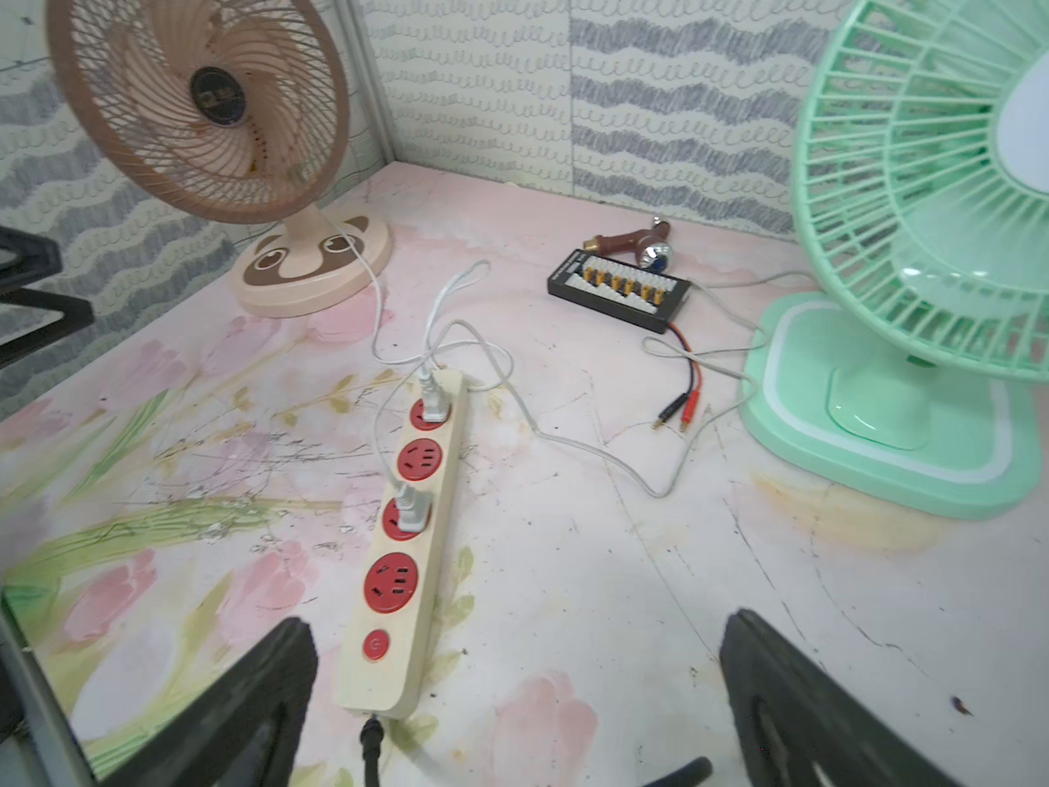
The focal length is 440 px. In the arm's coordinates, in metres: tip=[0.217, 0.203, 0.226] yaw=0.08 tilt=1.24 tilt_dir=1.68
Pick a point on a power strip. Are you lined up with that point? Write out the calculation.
Power strip: pixel (389, 624)
Spot straight below the gripper: (554, 768)
Offset right in the image ≈ -0.098 m
Offset up in the image ≈ 0.064 m
Image right, in the arm's axes = (cos(yaw), sin(yaw)) = (cos(0.08), sin(0.08)) = (0.997, 0.080)
Image up, in the arm's axes = (-sin(yaw), cos(yaw)) = (-0.080, 0.997)
Move = offset right × image right + offset up × image up = -0.098 × (0.997, 0.080) + 0.064 × (-0.080, 0.997) = (-0.103, 0.056) m
Goal = tip + move = (0.217, 0.203) + (-0.103, 0.056) = (0.114, 0.259) m
Length of the move = √((-0.103)² + 0.056²) = 0.117 m
Lined up (within 0.02 m)? 0.117 ≥ 0.02, so no
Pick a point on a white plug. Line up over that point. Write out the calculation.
White plug: pixel (437, 403)
Spot straight below the gripper: (554, 768)
Offset right in the image ≈ -0.080 m
Offset up in the image ≈ 0.215 m
Image right, in the arm's axes = (cos(yaw), sin(yaw)) = (cos(0.08), sin(0.08)) = (0.997, 0.080)
Image up, in the arm's axes = (-sin(yaw), cos(yaw)) = (-0.080, 0.997)
Move = offset right × image right + offset up × image up = -0.080 × (0.997, 0.080) + 0.215 × (-0.080, 0.997) = (-0.097, 0.208) m
Goal = tip + move = (0.217, 0.203) + (-0.097, 0.208) = (0.120, 0.411) m
Length of the move = √((-0.097)² + 0.208²) = 0.230 m
Lined up already (within 0.02 m)? 0.230 ≥ 0.02, so no
